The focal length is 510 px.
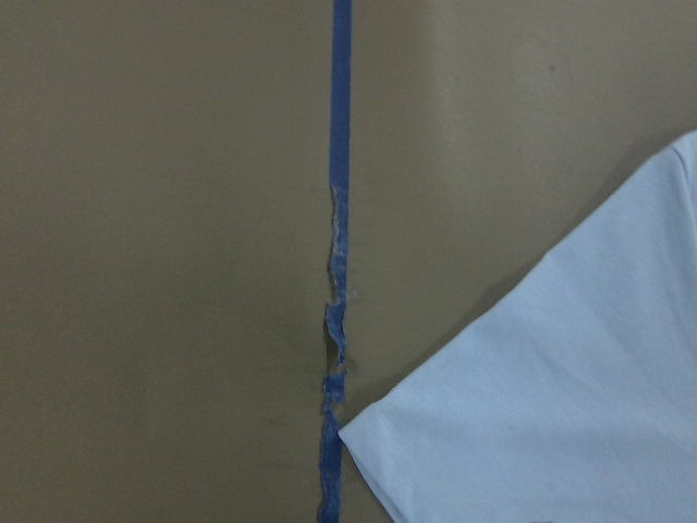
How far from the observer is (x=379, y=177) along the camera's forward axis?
0.25m

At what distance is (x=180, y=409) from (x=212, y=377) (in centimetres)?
1.8

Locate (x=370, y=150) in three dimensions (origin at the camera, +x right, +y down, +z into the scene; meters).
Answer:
(0.011, -0.056, 0.252)

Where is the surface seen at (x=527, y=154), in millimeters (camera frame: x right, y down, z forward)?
(93, -58, 265)

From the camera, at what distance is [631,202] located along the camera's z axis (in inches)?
10.46

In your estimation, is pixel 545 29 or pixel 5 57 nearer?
pixel 5 57

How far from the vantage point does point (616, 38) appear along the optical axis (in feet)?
0.96

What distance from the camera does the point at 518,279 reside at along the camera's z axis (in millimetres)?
246

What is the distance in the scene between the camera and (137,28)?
250mm

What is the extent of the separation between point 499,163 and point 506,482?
0.499 ft

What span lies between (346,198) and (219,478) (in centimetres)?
13.4

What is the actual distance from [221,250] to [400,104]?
0.387 ft

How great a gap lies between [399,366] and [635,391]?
115 mm

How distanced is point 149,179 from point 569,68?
0.760 ft

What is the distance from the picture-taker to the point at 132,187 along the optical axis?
229 mm

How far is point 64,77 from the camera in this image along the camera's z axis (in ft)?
0.78

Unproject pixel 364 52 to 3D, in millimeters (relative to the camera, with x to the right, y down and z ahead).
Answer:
(8, -111, 266)

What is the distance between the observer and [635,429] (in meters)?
0.23

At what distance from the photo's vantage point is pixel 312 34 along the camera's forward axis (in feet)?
0.87

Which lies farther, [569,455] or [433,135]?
[433,135]

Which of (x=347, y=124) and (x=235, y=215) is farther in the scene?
(x=347, y=124)

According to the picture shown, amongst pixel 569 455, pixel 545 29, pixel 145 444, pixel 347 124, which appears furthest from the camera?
pixel 545 29

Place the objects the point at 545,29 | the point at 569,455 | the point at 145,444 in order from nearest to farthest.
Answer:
the point at 145,444, the point at 569,455, the point at 545,29
